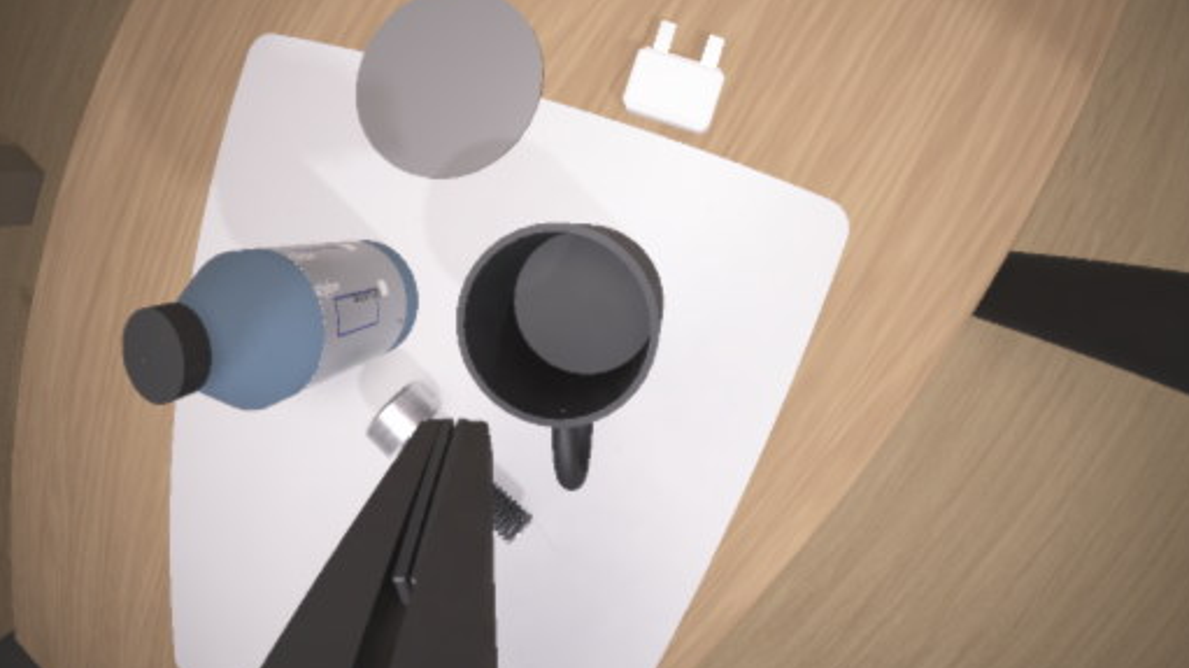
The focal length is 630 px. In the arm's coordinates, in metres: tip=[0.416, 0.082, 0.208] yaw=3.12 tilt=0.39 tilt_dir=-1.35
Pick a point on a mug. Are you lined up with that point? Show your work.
Mug: pixel (561, 331)
Going straight down, the gripper lands at: (572, 324)
Offset right in the image ≈ -0.005 m
Offset up in the image ≈ -0.003 m
Image right, in the arm's axes = (cos(yaw), sin(yaw)) = (cos(3.12), sin(3.12)) = (-1.000, 0.022)
Image up, in the arm's axes = (-sin(yaw), cos(yaw)) = (-0.022, -1.000)
Move = offset right × image right + offset up × image up = -0.005 × (-1.000, 0.022) + (-0.003) × (-0.022, -1.000) = (0.005, 0.003) m
Target = tip + move = (0.416, 0.082) + (0.005, 0.003) = (0.421, 0.085) m
Length of the move = √(0.005² + 0.003²) = 0.006 m
Lined up (within 0.02 m)? 0.006 < 0.02, so yes
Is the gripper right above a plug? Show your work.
Plug: pixel (675, 84)
Going straight down, the gripper lands at: (572, 324)
Offset right in the image ≈ 0.047 m
Offset up in the image ≈ 0.106 m
Image right, in the arm's axes = (cos(yaw), sin(yaw)) = (cos(3.12), sin(3.12)) = (-1.000, 0.022)
Image up, in the arm's axes = (-sin(yaw), cos(yaw)) = (-0.022, -1.000)
Move = offset right × image right + offset up × image up = 0.047 × (-1.000, 0.022) + 0.106 × (-0.022, -1.000) = (-0.049, -0.105) m
Target = tip + move = (0.416, 0.082) + (-0.049, -0.105) = (0.367, -0.023) m
Length of the move = √((-0.049)² + (-0.105)²) = 0.116 m
Lined up (within 0.02 m)? 0.116 ≥ 0.02, so no
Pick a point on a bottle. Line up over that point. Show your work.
Bottle: pixel (273, 322)
Going straight down, the gripper lands at: (572, 324)
Offset right in the image ≈ -0.082 m
Offset up in the image ≈ 0.016 m
Image right, in the arm's axes = (cos(yaw), sin(yaw)) = (cos(3.12), sin(3.12)) = (-1.000, 0.022)
Image up, in the arm's axes = (-sin(yaw), cos(yaw)) = (-0.022, -1.000)
Move = offset right × image right + offset up × image up = -0.082 × (-1.000, 0.022) + 0.016 × (-0.022, -1.000) = (0.082, -0.018) m
Target = tip + move = (0.416, 0.082) + (0.082, -0.018) = (0.498, 0.064) m
Length of the move = √(0.082² + (-0.018)²) = 0.084 m
Already lined up (within 0.02 m)? 0.084 ≥ 0.02, so no
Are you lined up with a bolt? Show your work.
Bolt: pixel (401, 424)
Going straight down, the gripper lands at: (572, 324)
Offset right in the image ≈ -0.073 m
Offset up in the image ≈ -0.042 m
Image right, in the arm's axes = (cos(yaw), sin(yaw)) = (cos(3.12), sin(3.12)) = (-1.000, 0.022)
Image up, in the arm's axes = (-sin(yaw), cos(yaw)) = (-0.022, -1.000)
Move = offset right × image right + offset up × image up = -0.073 × (-1.000, 0.022) + (-0.042) × (-0.022, -1.000) = (0.074, 0.040) m
Target = tip + move = (0.416, 0.082) + (0.074, 0.040) = (0.490, 0.122) m
Length of the move = √(0.074² + 0.040²) = 0.084 m
Lined up (within 0.02 m)? 0.084 ≥ 0.02, so no
